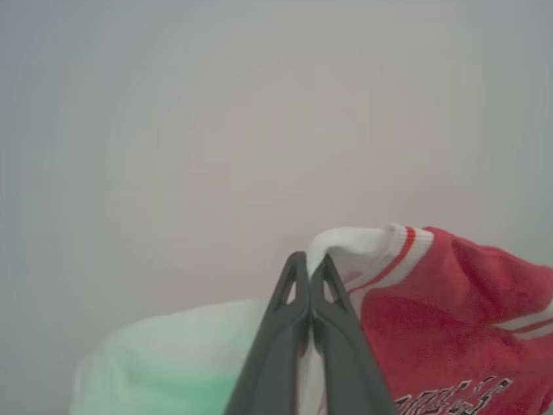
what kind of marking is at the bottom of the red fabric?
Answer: dark lettering with a pale outline
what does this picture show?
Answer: a dark gripper is pinching the white edge of a red and white piece of fabric, with a blurry white and pale green thing to the left and a plain pale background.
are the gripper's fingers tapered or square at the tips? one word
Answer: tapered
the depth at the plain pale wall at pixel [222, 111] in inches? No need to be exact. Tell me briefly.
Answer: Looks like 11in.
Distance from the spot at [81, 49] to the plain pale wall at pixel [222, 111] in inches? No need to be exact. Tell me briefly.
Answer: About 4in.
